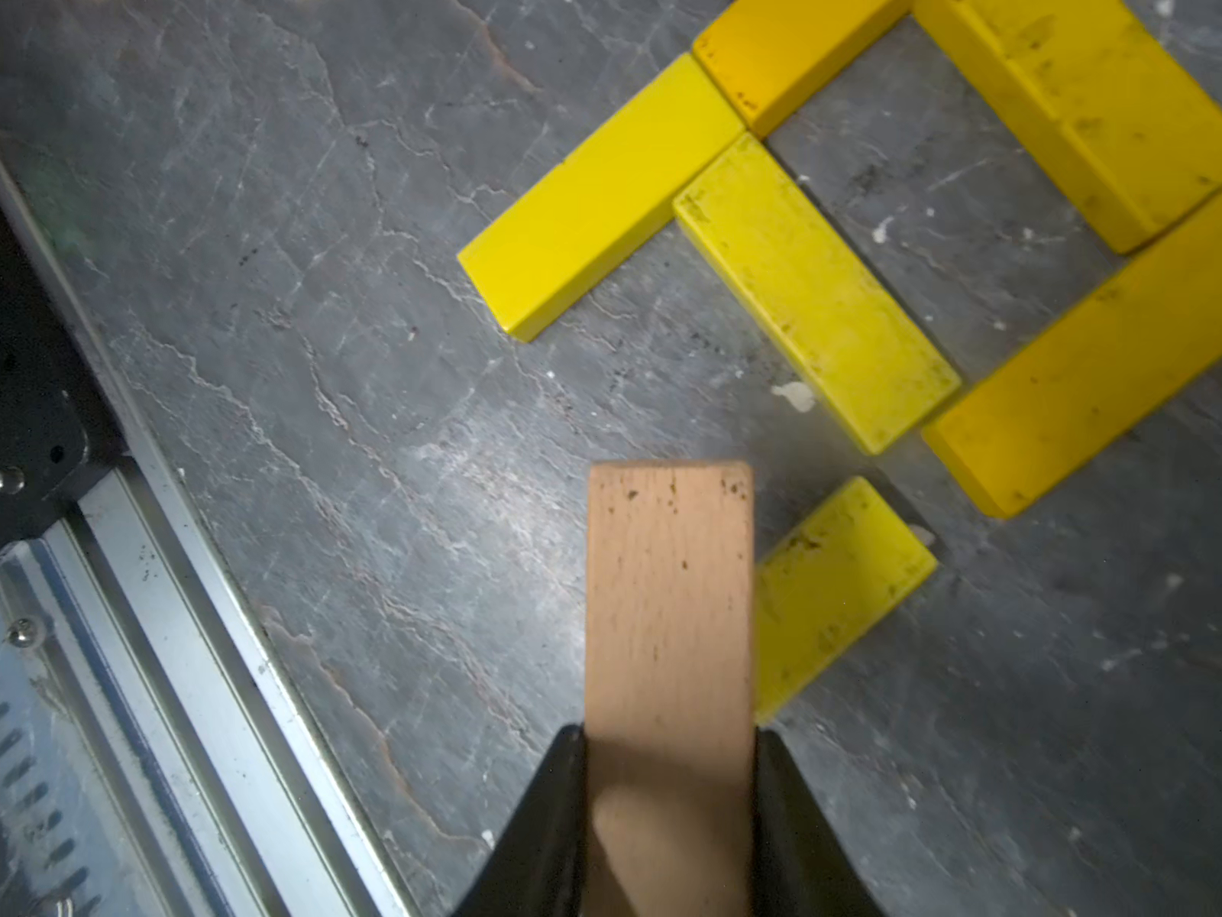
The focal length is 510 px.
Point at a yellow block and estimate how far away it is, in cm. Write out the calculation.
Pixel: (596, 205)
Edge pixels: (488, 302), (722, 96)
Apparent span = √((722 - 488)² + (302 - 96)²) = 312 px
Actual span ≈ 8.7 cm
Distance from the camera = focal length × actual span / apparent span = 510 × 8.7 / 312 = 14.2 cm
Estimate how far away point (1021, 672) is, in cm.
14.0
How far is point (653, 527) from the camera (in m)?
0.083
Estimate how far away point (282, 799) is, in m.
0.175
